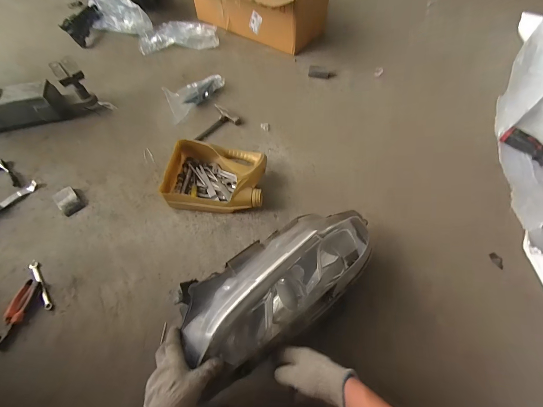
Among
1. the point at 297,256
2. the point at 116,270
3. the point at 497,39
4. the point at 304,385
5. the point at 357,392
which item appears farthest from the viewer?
the point at 497,39

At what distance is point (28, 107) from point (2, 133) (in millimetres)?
193

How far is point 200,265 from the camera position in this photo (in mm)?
739

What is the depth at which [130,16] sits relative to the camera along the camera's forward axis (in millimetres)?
1381

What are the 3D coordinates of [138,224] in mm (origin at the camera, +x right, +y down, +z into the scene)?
(-399, 64, 817)

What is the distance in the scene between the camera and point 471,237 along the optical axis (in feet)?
2.54

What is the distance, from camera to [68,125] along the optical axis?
104.3cm

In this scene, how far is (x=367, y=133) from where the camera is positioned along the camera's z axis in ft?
3.13

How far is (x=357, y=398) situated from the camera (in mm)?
385

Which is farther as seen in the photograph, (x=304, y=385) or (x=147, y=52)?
(x=147, y=52)

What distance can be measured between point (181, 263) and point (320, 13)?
118.4 cm

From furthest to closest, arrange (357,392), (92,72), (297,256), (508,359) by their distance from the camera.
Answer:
1. (92,72)
2. (508,359)
3. (297,256)
4. (357,392)

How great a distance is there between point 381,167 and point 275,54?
0.76 meters

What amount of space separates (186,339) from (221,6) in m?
1.43

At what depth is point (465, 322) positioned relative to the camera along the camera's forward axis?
670 mm

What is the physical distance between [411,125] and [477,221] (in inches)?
15.12

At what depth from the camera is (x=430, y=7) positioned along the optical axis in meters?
1.61

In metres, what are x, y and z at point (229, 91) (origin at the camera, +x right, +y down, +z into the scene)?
(-0.174, -0.461, 1.122)

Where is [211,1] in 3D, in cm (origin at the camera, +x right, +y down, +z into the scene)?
(-28.7, -97.1, 131.0)

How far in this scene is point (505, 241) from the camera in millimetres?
750

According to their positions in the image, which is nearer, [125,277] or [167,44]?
[125,277]

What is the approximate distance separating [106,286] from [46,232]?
0.27 meters

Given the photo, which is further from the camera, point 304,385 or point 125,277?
point 125,277
